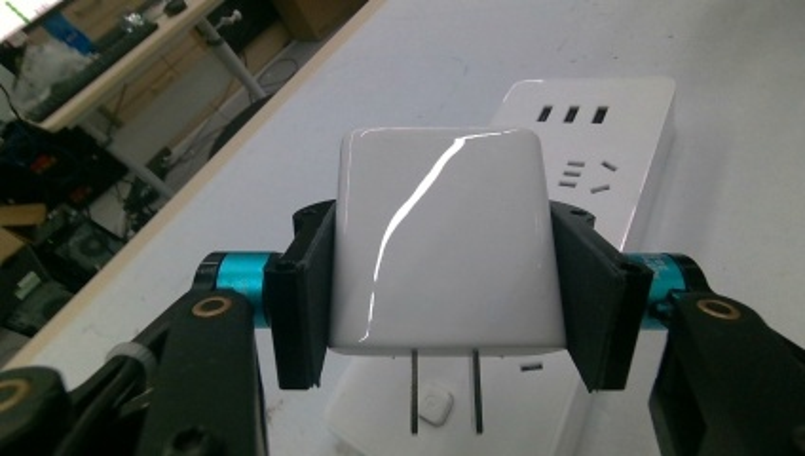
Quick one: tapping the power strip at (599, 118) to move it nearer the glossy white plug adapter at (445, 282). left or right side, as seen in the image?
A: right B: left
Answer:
A
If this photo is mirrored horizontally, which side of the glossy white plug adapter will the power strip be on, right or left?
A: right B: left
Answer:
B
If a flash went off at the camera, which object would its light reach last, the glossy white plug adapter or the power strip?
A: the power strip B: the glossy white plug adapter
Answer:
A
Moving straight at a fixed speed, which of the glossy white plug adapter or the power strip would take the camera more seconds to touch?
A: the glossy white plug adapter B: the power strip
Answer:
B
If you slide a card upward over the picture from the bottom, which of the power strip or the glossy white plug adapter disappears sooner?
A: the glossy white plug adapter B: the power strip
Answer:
A
